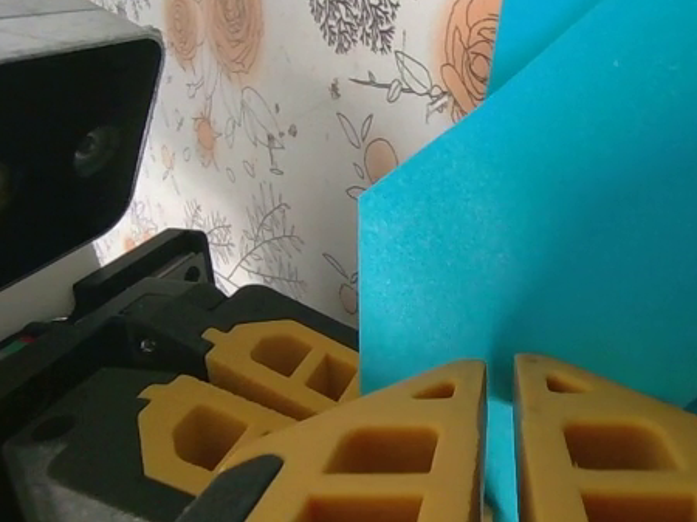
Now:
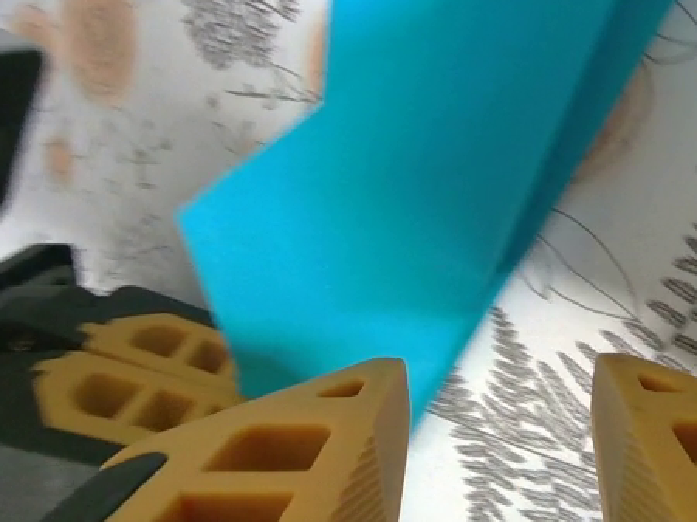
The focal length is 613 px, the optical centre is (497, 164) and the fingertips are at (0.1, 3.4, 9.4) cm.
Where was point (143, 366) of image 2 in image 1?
[256, 393]
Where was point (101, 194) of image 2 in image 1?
[240, 174]
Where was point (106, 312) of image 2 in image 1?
[230, 316]
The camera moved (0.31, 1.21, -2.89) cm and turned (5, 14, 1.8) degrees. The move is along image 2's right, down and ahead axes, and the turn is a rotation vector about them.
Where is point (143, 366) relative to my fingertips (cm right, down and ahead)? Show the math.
In image 1: (256, 393)
Lens distortion: small
Corrected for the turn = (256, 393) rotated by (-5, -14, -1.8) degrees = (55, 507)
Shift in y = 507 - 366 = 141 px
Pixels from centre = 507 - 164 = 343 px
Depth = (focal length × move down - pixels from centre × move ahead) / shift = (613 × 1.21 - 343 × (-2.89)) / 141 = (741.73 - (-991.27)) / 141 = 1733 / 141 = 12.3 cm
Right of the camera = (x - centre x) × depth / focal length = (143 - 497) × 12.3 / 613 = -7.1 cm
Down from the camera = (y - centre y) × depth / focal length = (366 - 164) × 12.3 / 613 = 4.1 cm
Offset = (right, down, depth) - fingertips = (-7.1, 4.1, 12.3) - (0.1, 3.4, 9.4) = (-7.2, 0.7, 2.9) cm
Would closing now pinch that exact spot? no
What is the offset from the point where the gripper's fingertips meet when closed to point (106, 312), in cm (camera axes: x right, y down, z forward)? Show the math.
In image 1: (230, 316)
Lens distortion: small
Corrected for the turn = (230, 316) rotated by (-5, -14, -1.8) degrees = (21, 416)
Shift in y = 416 - 312 = 104 px
Pixels from centre = 416 - 164 = 252 px
Depth = (focal length × move down - pixels from centre × move ahead) / shift = (613 × 1.21 - 252 × (-2.89)) / 104 = (741.73 - (-728.28)) / 104 = 1470.01 / 104 = 14.1 cm
Right of the camera = (x - centre x) × depth / focal length = (106 - 497) × 14.1 / 613 = -9.0 cm
Down from the camera = (y - centre y) × depth / focal length = (312 - 164) × 14.1 / 613 = 3.4 cm
Offset = (right, down, depth) - fingertips = (-9.0, 3.4, 14.1) - (0.1, 3.4, 9.4) = (-9.1, 0.0, 4.7) cm
Would closing now pinch that exact spot? no
